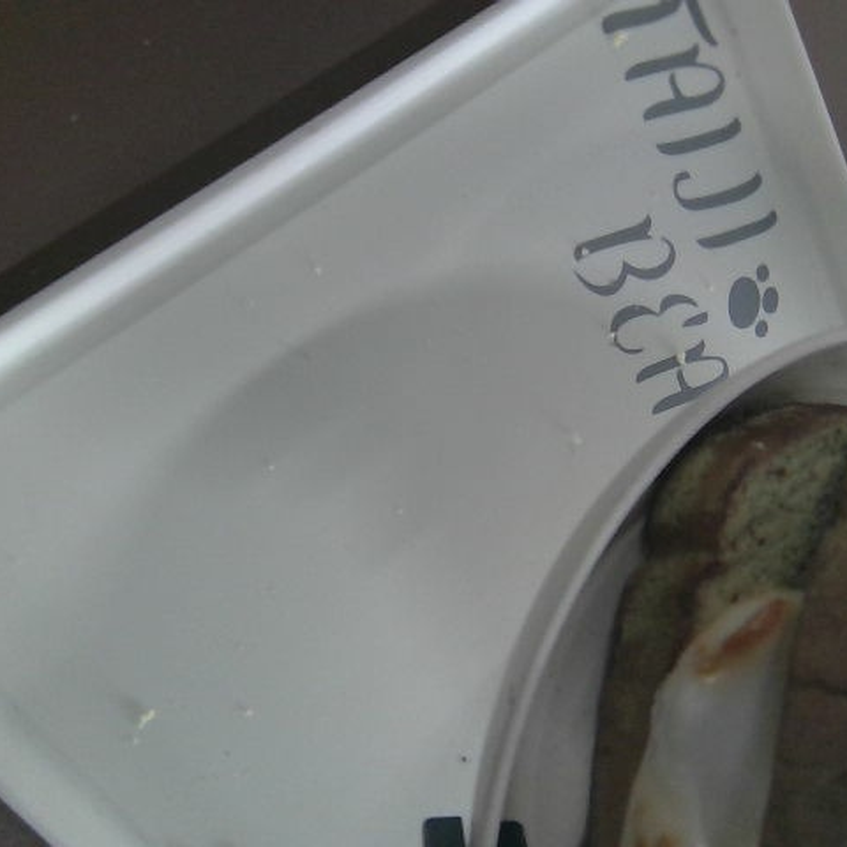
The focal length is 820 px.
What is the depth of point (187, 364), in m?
0.179
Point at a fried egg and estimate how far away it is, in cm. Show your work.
Pixel: (699, 704)
Endpoints: (652, 708), (778, 730)
Apparent size = √((778 - 652)² + (730 - 708)²) = 128 px
Physical size ≈ 2.1 cm
Depth = focal length · physical size / apparent size = 820 · 2.1 / 128 = 13.5 cm
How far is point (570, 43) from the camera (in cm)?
20.3
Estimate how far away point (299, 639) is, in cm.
19.9
